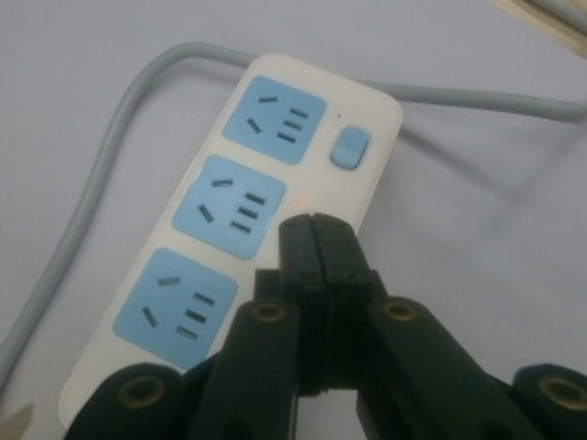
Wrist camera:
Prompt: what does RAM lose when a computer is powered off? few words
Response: The data stored in it

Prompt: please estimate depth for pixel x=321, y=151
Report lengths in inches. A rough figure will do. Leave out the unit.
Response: 6

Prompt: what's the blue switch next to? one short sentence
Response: It is next to the socket panel at the top end of the strip.

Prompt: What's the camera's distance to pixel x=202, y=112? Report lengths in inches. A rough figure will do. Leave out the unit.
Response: 8

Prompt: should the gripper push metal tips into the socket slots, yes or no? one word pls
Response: No

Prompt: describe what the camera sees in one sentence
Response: A white power strip with blue socket panels and a grey cord lies on a pale surface, with a dark gripper in front of it.

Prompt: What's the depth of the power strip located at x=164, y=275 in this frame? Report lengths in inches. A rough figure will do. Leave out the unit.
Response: 6

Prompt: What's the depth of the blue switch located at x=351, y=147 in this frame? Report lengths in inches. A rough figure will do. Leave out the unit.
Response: 6

